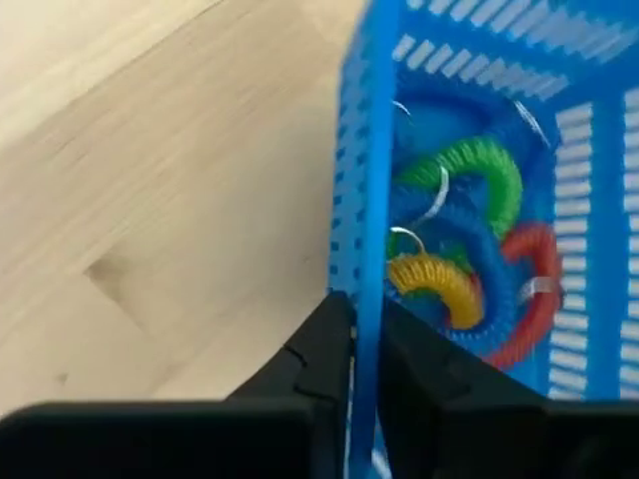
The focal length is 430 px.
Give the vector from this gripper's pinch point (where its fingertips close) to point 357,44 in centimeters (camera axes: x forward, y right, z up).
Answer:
(0.1, -0.1, 6.8)

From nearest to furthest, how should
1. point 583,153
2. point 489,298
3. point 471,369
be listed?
point 471,369, point 489,298, point 583,153

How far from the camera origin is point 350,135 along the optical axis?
0.109 meters

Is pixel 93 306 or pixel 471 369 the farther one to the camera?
pixel 93 306

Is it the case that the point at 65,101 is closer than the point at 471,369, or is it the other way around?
the point at 471,369

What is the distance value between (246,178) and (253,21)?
64 mm

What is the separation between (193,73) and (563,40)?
12.7cm

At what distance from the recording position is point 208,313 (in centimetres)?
16.0

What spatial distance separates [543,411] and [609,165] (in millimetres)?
140

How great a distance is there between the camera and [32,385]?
0.141m

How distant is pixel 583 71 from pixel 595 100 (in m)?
0.013

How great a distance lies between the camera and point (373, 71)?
0.307 ft

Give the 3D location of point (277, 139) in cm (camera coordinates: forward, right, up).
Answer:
(17.3, -1.7, 4.0)

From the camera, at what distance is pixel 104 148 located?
152 mm

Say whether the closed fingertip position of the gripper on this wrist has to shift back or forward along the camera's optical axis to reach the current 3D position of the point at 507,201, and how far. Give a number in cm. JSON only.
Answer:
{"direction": "forward", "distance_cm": 3.0}

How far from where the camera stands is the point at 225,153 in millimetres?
166

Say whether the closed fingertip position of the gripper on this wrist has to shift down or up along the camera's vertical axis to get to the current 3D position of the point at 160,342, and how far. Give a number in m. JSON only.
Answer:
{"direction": "down", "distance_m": 0.019}

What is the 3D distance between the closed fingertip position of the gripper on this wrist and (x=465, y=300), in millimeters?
36

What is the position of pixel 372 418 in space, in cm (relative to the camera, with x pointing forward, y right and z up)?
(8.2, 1.0, -3.4)

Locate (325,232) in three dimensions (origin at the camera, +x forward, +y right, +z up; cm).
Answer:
(17.7, 0.2, 0.3)

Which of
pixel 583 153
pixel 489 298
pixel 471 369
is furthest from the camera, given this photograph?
pixel 583 153

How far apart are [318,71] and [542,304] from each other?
125mm

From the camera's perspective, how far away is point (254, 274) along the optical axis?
167mm

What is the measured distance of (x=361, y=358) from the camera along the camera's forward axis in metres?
0.084

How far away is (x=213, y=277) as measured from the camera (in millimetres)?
162

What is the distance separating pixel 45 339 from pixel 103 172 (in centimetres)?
6.0
